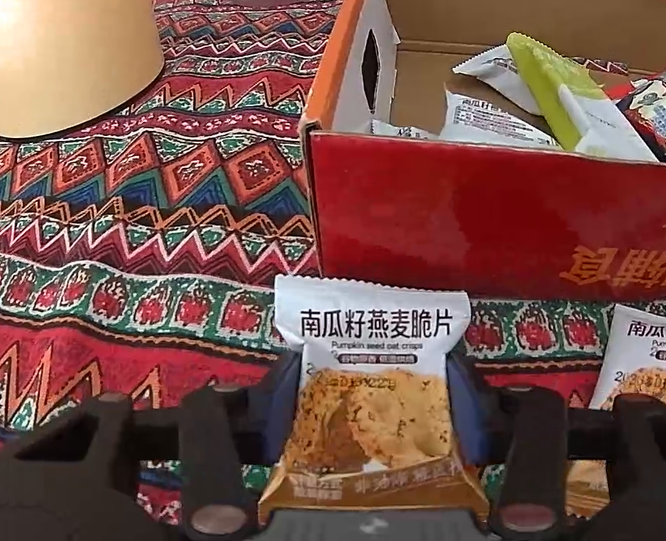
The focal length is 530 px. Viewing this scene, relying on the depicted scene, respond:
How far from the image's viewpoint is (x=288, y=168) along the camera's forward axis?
0.831 ft

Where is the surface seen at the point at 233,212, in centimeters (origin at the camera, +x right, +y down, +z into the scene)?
(-4.4, -2.5, 22.8)

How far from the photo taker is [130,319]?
0.194m

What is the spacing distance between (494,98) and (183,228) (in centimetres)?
19.4

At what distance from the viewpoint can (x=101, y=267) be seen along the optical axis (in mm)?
208

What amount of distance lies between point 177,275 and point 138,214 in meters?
0.048

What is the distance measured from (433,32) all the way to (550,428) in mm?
313

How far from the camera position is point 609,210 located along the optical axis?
0.148 m

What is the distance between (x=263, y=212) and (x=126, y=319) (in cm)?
7.7

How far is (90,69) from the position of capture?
0.280 meters

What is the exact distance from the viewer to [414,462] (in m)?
0.127

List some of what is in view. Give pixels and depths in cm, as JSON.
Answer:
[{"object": "red cardboard box", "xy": [595, 245], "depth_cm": 16.0}, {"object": "oat crisp packet", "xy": [372, 386], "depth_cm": 14.5}, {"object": "green packet", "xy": [560, 96], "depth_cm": 20.8}]

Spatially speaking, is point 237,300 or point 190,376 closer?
point 190,376

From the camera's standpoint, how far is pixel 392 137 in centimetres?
14.4

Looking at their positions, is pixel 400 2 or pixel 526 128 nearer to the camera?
pixel 526 128

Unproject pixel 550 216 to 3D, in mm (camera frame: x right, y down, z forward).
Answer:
(67, -16, 154)

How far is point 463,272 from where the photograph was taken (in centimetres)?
17.9

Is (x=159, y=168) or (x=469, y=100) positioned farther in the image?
(x=159, y=168)
